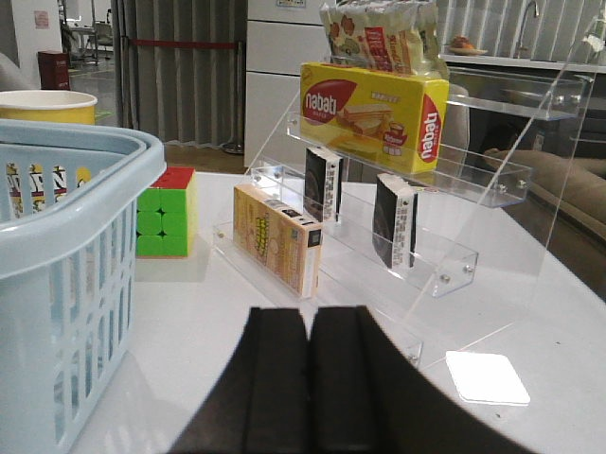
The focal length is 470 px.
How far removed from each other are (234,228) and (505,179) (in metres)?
0.328

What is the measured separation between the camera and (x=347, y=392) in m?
0.083

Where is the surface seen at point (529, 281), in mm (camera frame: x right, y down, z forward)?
(287, 82, 587)

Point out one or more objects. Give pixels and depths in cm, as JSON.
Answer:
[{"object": "yellow wafer box", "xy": [375, 109], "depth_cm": 48.5}, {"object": "pale carton", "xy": [276, 236], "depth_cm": 51.7}, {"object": "colour cube", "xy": [166, 213], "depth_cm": 55.3}]

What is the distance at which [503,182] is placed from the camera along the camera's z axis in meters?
0.398

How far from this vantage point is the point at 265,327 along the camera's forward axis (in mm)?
103

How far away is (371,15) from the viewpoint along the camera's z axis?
502 millimetres

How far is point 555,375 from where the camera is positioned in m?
0.420

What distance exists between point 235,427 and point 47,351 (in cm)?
21.6

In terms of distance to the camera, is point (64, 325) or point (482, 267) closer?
point (64, 325)

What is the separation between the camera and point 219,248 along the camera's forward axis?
1.987 feet

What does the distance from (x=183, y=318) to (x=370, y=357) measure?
1.315ft

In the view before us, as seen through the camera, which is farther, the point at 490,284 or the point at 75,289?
the point at 490,284

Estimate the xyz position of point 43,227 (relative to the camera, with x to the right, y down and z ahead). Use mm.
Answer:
(-111, 5, 204)

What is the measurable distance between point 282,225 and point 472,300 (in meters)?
0.234

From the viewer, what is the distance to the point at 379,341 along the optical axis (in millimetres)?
95

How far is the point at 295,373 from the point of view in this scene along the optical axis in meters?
0.087

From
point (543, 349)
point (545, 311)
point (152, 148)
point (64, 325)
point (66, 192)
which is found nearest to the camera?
point (64, 325)
